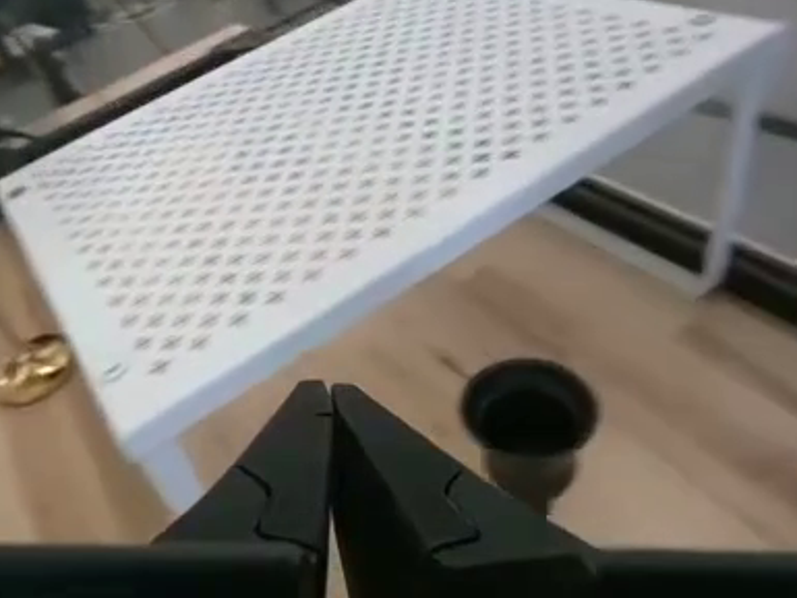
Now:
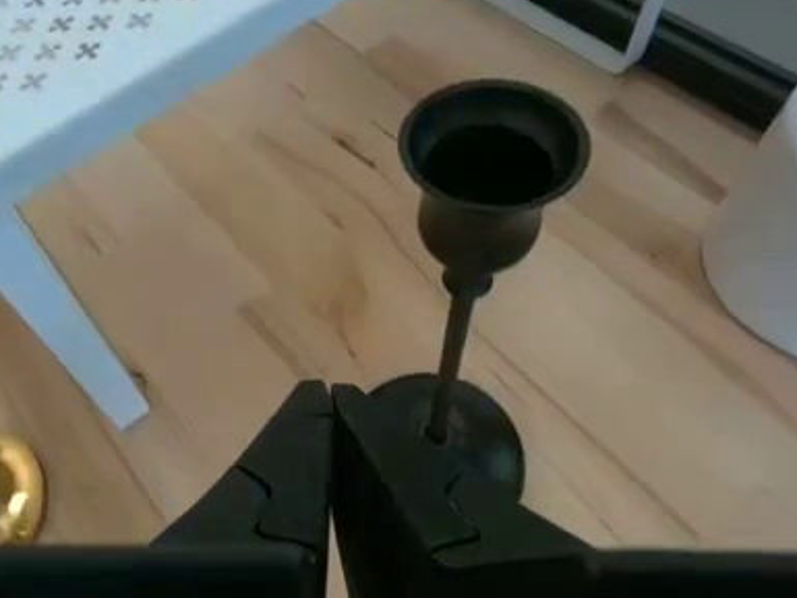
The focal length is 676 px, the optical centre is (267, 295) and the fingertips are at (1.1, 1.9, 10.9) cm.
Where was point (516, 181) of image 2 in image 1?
[548, 435]
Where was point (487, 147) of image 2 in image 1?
[529, 407]
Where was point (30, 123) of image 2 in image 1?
[196, 375]
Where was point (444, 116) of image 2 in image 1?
[496, 384]
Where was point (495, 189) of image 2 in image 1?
[539, 438]
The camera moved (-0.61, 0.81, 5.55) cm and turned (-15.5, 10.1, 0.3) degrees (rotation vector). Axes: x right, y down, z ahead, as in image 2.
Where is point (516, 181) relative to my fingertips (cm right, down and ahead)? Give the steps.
In image 1: (548, 435)
Lens distortion: small
Corrected for the turn = (548, 435) rotated by (15.5, -10.1, -0.3) degrees = (413, 246)
Disparity in x = 413 - 516 = -103 px
Pixels from centre = 413 - 267 = 146 px
Depth = (focal length × move right - pixels from centre × move ahead) / disparity = (676 × (-0.61) - 146 × 5.55) / (-103) = (-412.36 - 810.3) / (-103) = -1222.66 / (-103) = 11.9 cm
Right of the camera = (x - centre x) × depth / focal length = (516 - 267) × 11.9 / 676 = 4.4 cm
Down from the camera = (y - centre y) × depth / focal length = (181 - 295) × 11.9 / 676 = -2.0 cm
From the fingertips = (right, down, depth) - fingertips = (4.4, -2.0, 11.9) - (1.1, 1.9, 10.9) = (3.3, -3.9, 1.0) cm
Would the fingertips close on that exact spot? no
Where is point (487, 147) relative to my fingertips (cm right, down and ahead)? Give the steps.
In image 1: (529, 407)
Lens distortion: small
Corrected for the turn = (529, 407) rotated by (15.5, -10.1, -0.3) degrees = (398, 220)
Disparity in x = 398 - 487 = -89 px
Pixels from centre = 398 - 267 = 131 px
Depth = (focal length × move right - pixels from centre × move ahead) / disparity = (676 × (-0.61) - 131 × 5.55) / (-89) = (-412.36 - 727.05) / (-89) = -1139.41 / (-89) = 12.8 cm
Right of the camera = (x - centre x) × depth / focal length = (487 - 267) × 12.8 / 676 = 4.2 cm
Down from the camera = (y - centre y) × depth / focal length = (147 - 295) × 12.8 / 676 = -2.8 cm
From the fingertips = (right, down, depth) - fingertips = (4.2, -2.8, 12.8) - (1.1, 1.9, 10.9) = (3.1, -4.7, 1.9) cm
Would the fingertips close on that exact spot? no
